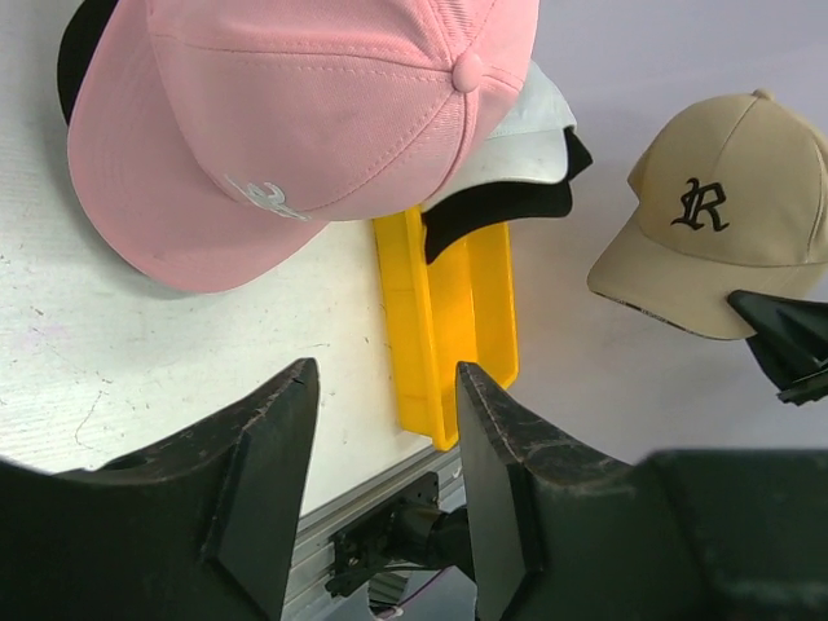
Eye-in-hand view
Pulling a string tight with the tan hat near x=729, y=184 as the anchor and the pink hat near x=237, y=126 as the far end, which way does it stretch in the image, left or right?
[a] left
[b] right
a
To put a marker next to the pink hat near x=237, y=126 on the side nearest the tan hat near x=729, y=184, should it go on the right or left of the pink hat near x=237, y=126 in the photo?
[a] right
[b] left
a
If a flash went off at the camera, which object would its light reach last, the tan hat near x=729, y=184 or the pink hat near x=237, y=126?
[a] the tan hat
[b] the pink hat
a
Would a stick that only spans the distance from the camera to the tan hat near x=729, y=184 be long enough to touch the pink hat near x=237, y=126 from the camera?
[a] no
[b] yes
b
